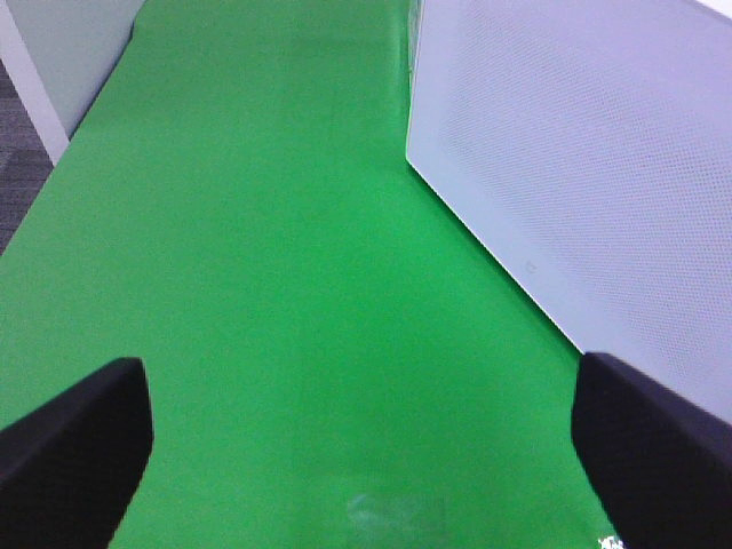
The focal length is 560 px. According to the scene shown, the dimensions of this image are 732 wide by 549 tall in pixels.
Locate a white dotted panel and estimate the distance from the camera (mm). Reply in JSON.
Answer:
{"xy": [573, 173], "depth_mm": 350}

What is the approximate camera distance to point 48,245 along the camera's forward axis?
0.48m

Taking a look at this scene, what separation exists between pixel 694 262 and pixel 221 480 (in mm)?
298

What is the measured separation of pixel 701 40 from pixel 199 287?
36.6cm

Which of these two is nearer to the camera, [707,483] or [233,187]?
[707,483]

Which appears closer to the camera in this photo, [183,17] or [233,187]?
[233,187]

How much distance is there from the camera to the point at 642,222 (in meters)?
0.32

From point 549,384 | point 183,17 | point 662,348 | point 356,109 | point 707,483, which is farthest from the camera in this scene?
point 183,17

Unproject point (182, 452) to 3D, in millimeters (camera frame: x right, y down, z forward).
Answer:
(-116, 130, 364)

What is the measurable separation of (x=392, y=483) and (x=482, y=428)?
70 millimetres

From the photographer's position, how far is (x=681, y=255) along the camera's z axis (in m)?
0.30

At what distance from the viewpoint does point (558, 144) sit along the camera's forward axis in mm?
352

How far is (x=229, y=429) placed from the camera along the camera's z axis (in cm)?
37.4

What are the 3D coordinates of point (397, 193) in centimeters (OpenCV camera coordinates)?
(3.1, -5.2, 52.7)

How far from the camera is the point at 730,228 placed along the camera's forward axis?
0.27 m

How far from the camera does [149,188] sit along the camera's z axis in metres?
0.53

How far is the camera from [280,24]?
743 mm

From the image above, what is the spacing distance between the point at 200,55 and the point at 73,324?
392 millimetres
